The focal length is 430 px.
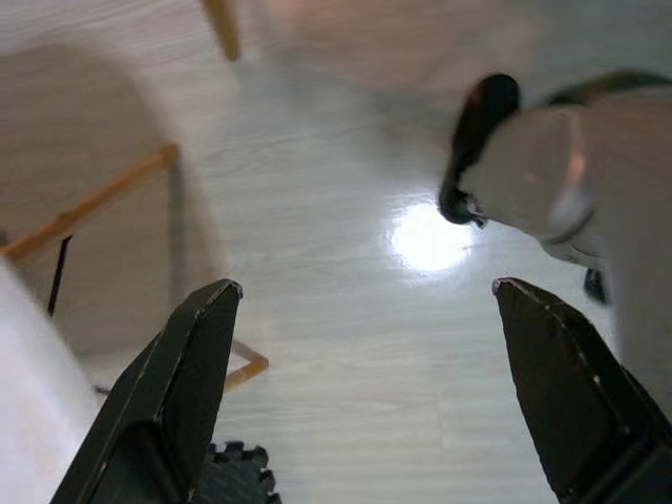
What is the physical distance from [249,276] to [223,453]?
14.63 inches

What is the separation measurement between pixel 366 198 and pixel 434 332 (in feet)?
0.786

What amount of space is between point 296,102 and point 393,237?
0.786 feet

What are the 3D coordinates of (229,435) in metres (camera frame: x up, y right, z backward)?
(-0.378, -0.227, -0.876)

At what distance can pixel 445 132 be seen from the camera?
22.91 inches

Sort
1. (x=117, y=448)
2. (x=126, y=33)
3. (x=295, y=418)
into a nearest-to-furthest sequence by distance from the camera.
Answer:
(x=117, y=448) < (x=126, y=33) < (x=295, y=418)

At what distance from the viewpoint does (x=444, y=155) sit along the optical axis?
0.592 m

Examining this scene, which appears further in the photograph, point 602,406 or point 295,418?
point 295,418

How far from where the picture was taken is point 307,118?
60.4 cm

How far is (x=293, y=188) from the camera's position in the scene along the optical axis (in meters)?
0.643

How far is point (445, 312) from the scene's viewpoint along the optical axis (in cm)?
66.8

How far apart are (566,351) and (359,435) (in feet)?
2.558

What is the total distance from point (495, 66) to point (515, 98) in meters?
0.048

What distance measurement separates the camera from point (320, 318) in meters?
0.715

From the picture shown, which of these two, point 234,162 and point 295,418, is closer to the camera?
point 234,162

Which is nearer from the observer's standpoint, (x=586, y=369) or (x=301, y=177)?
(x=586, y=369)

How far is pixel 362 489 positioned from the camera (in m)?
0.840

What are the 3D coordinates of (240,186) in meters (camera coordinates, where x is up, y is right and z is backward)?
(0.100, -0.152, -0.659)

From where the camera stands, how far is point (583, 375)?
0.073 m

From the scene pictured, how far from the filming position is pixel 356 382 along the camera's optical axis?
74.7cm

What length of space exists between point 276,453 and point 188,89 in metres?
0.692

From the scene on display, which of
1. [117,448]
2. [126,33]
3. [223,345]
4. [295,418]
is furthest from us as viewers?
[295,418]

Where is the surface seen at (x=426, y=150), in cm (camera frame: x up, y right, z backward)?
(14.0, 12.1, -59.5)
